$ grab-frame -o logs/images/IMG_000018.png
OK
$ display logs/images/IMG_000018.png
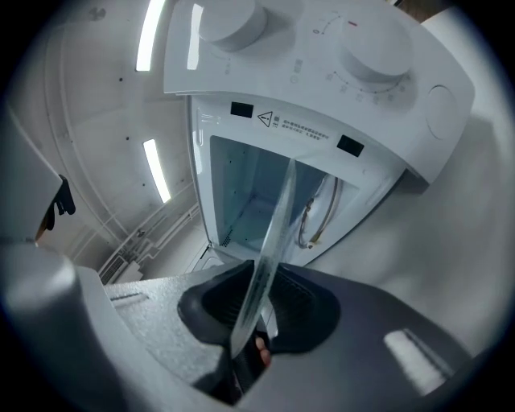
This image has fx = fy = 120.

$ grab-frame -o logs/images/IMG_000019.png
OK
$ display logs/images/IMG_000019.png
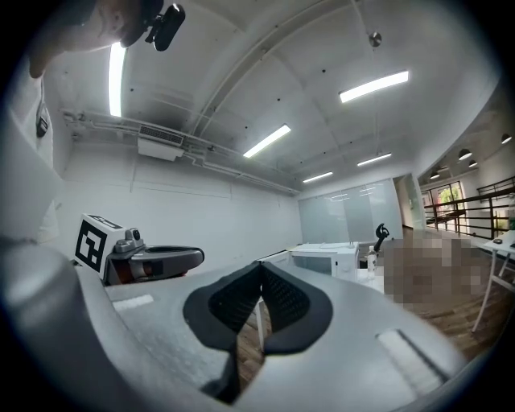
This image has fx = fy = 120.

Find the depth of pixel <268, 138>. 2022 millimetres.
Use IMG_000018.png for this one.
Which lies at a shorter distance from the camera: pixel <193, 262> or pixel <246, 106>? Pixel <246, 106>.
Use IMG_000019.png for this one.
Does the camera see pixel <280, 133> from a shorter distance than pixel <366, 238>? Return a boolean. True
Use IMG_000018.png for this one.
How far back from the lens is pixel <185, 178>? 3226 millimetres.
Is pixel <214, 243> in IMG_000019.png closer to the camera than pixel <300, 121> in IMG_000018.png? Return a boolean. False
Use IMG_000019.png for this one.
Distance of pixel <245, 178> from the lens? 3555 millimetres.
